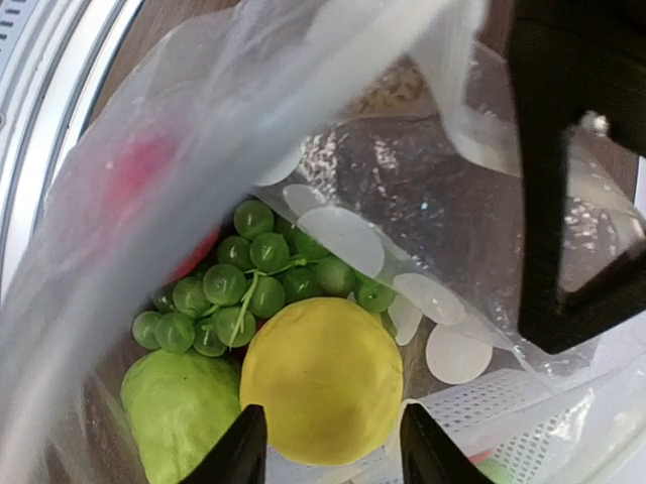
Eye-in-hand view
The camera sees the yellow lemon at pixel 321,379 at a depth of 11.0 cm.
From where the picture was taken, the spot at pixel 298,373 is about 11.1 cm away.
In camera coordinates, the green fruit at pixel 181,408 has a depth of 12.5 cm.
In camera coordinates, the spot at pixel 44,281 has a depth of 18.1 cm.
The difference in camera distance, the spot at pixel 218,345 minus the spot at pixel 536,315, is 6.8 cm.
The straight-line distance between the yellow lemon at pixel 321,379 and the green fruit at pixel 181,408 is 6.7 cm.
